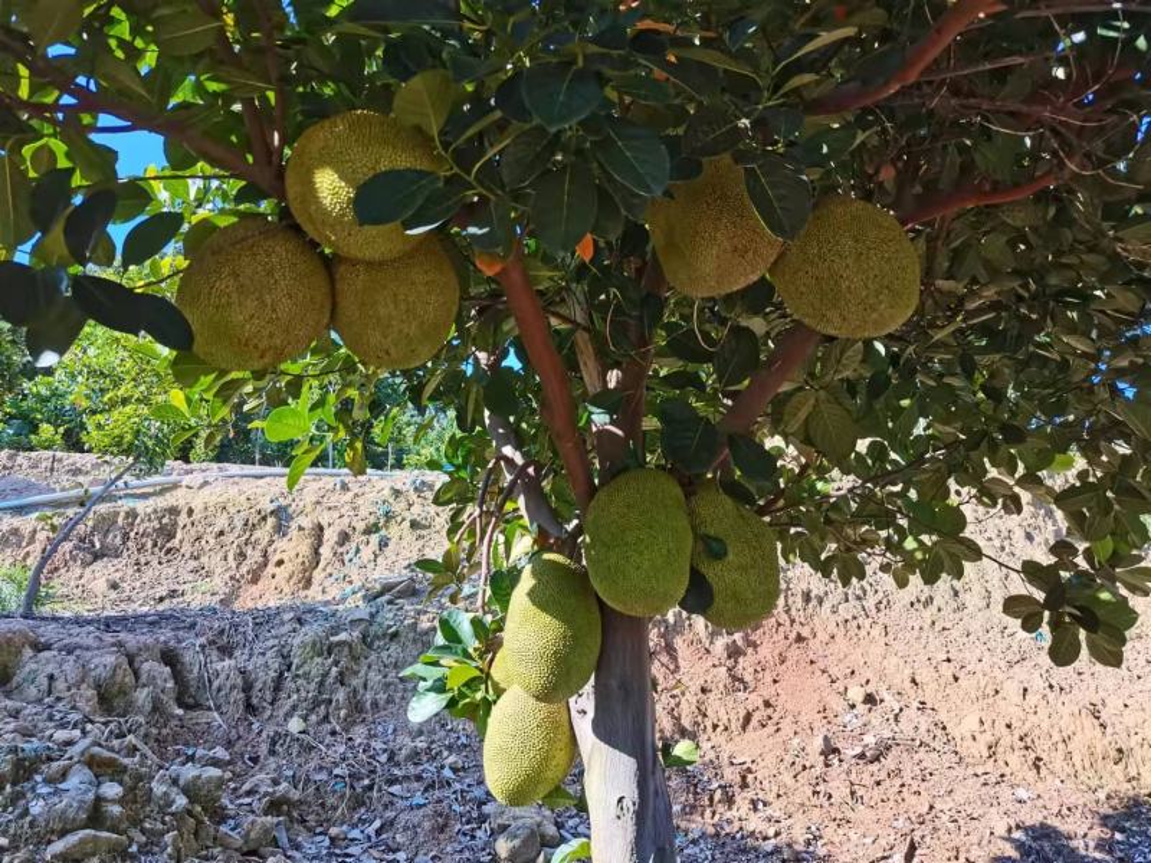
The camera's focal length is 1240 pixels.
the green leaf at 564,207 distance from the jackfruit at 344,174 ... 1.5 feet
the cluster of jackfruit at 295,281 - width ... 2.0 feet
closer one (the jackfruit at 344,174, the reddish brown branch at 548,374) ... The jackfruit
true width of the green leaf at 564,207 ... 0.4 feet
